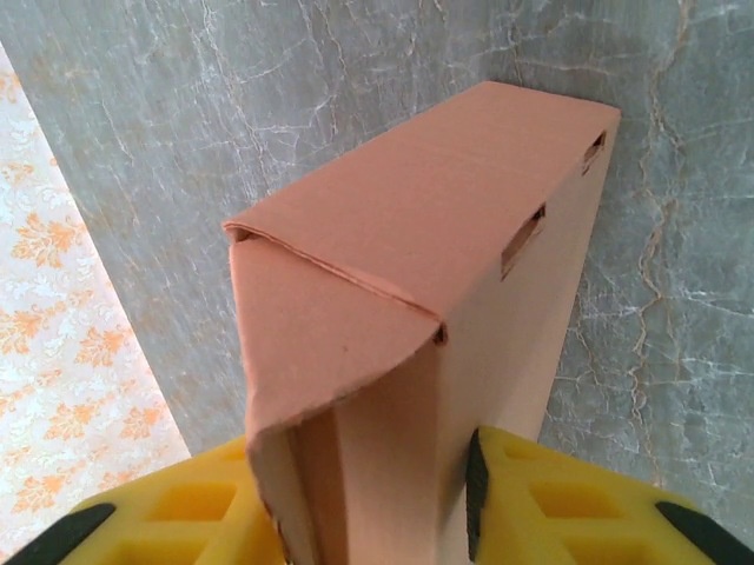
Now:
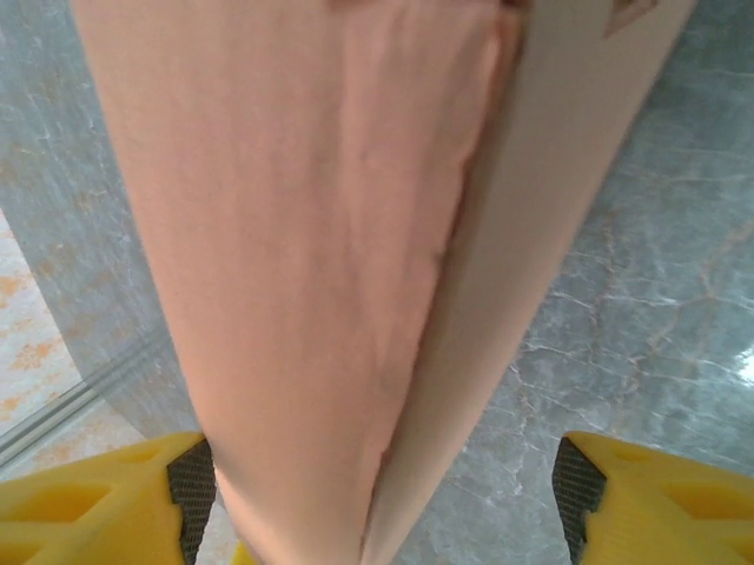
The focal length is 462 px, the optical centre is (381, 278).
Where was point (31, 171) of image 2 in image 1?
[161, 314]
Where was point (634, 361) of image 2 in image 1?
[632, 374]
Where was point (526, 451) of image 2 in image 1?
hidden
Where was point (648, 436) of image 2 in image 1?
[680, 450]
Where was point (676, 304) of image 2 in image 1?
[639, 310]
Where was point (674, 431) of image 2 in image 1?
[699, 439]
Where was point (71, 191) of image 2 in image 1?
[187, 323]
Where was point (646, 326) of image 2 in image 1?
[625, 337]
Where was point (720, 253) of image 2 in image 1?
[649, 257]
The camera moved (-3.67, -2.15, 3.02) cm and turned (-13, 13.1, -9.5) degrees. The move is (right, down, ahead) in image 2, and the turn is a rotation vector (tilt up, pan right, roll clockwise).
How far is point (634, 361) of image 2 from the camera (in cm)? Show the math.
In image 1: (632, 374)
Lens distortion: small
With the camera's turn undone = (632, 374) rotated by (13, -13.1, 9.5) degrees = (495, 292)
Disparity in x = 495 − 634 = -139 px
Pixels from centre = 495 − 381 = 114 px
Depth = (focal length × move right − pixels from centre × move ahead) / disparity = (462 × (-3.67) − 114 × 3.02) / (-139) = (-1695.54 − 344.28) / (-139) = -2039.82 / (-139) = 14.7 cm
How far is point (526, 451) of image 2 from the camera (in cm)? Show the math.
In image 1: hidden, so can't triangulate
Estimated depth ≈ 20.2 cm
